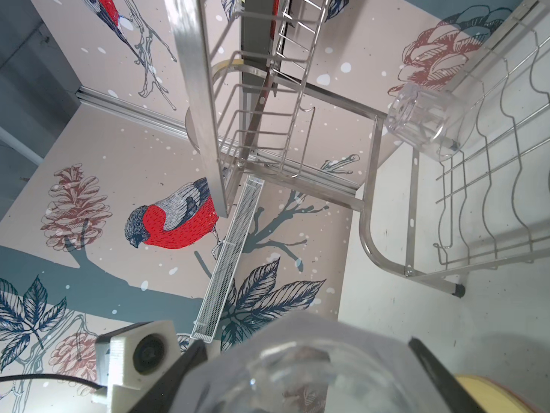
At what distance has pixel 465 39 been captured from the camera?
0.406m

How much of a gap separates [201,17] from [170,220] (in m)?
0.779

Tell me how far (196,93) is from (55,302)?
0.826 meters

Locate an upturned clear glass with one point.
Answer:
[420, 117]

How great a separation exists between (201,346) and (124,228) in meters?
0.807

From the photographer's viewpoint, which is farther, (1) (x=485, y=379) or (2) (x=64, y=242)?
(2) (x=64, y=242)

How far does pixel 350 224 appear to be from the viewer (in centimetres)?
87.4

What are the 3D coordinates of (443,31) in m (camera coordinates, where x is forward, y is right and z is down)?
(0.412, 0.300, -0.291)

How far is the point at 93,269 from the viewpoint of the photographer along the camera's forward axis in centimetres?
75.1

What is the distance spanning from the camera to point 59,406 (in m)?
0.652

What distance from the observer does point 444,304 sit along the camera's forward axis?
12.91 inches

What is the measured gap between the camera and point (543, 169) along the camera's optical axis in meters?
0.238

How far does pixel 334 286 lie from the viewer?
0.798 metres

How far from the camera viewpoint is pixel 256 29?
354mm

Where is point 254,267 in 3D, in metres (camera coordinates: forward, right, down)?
(0.797, -0.056, 0.177)

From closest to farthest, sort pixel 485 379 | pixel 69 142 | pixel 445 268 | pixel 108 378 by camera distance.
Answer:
pixel 108 378 < pixel 485 379 < pixel 445 268 < pixel 69 142

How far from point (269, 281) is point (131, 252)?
15.64 inches

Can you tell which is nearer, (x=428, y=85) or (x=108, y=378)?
(x=108, y=378)
